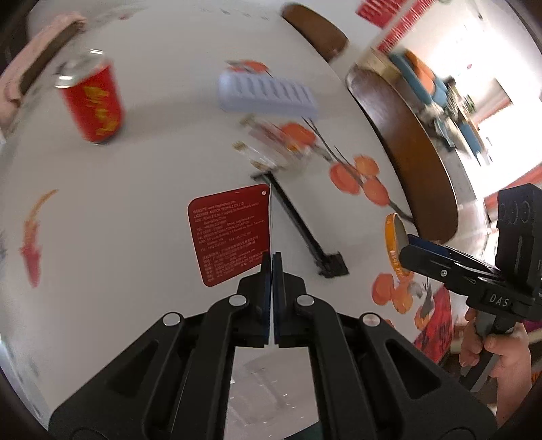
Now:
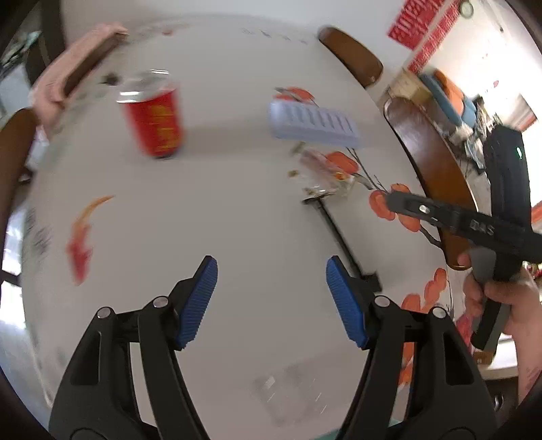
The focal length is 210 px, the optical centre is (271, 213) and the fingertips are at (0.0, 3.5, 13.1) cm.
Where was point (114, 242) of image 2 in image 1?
[60, 237]
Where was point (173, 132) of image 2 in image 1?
[113, 114]
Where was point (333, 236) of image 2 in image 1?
[288, 214]
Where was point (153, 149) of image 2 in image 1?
[93, 134]
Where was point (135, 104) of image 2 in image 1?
[72, 87]
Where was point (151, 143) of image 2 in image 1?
[91, 127]
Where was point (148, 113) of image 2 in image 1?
[84, 95]
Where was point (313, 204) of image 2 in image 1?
[265, 179]
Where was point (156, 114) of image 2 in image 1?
[92, 96]
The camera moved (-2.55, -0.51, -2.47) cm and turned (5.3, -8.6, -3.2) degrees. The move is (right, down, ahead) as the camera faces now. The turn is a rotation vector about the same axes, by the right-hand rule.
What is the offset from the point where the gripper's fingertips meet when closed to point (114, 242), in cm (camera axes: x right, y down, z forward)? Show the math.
In image 1: (60, 237)
Lens distortion: too large to triangulate
Depth ≈ 19.2 cm
Right of the camera ≈ -18.4 cm
Down from the camera ≈ 3.4 cm
From the fingertips = (right, down, depth) - fingertips = (-18.4, 3.4, 19.2) - (0.0, 3.5, 13.1) = (-18.4, -0.1, 6.1) cm
Would the fingertips close on that exact spot? no
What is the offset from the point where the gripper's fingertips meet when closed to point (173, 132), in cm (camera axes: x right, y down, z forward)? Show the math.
In image 1: (113, 114)
Lens distortion: too large to triangulate
Depth ≈ 21.1 cm
Right of the camera ≈ -11.3 cm
Down from the camera ≈ -9.4 cm
From the fingertips = (right, down, depth) - fingertips = (-11.3, -9.4, 21.1) - (0.0, 3.5, 13.1) = (-11.3, -12.9, 8.0) cm
Would the fingertips close on that exact spot? no
